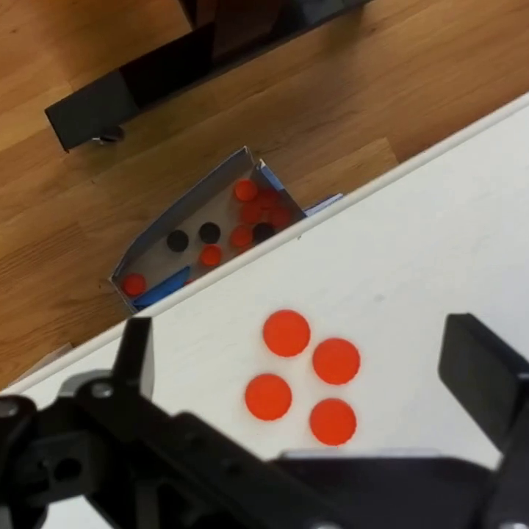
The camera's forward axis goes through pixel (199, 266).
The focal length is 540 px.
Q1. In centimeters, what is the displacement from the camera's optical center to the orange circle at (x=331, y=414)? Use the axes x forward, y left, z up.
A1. 36.8, -9.0, -9.9

